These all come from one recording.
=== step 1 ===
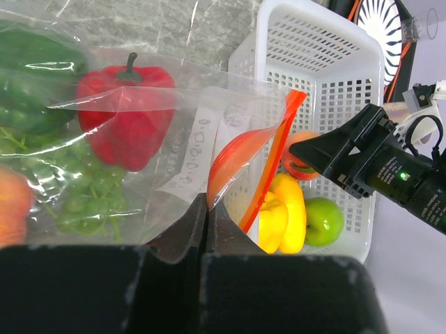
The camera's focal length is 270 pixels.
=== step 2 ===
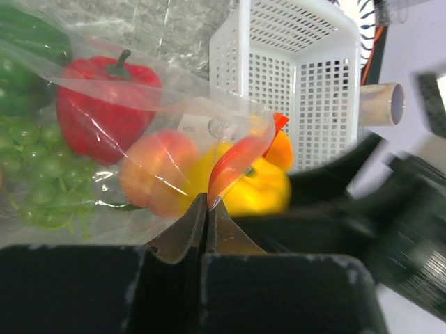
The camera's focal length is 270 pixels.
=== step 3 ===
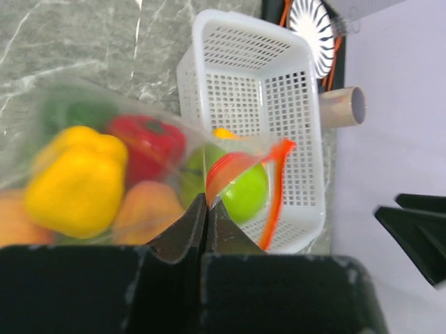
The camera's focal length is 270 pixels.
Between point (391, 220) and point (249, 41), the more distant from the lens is point (249, 41).
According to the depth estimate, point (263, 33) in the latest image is 15.5 in from the camera.
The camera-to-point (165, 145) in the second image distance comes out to 9.1 in.
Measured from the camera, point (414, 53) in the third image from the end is 27.0 in away.
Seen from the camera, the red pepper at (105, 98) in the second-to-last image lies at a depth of 8.8 in.
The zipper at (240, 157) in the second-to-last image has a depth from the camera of 5.4 in.
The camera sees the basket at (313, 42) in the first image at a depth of 14.1 in.
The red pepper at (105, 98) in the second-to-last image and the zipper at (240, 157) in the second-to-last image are 5.7 in apart.
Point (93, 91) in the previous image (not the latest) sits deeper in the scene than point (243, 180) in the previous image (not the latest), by 2.0 in.
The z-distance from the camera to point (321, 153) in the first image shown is 13.7 in.
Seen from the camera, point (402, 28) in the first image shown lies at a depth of 24.6 in.
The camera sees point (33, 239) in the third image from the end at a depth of 9.1 in.
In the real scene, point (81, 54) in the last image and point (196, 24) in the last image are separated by 5.7 in, point to point.
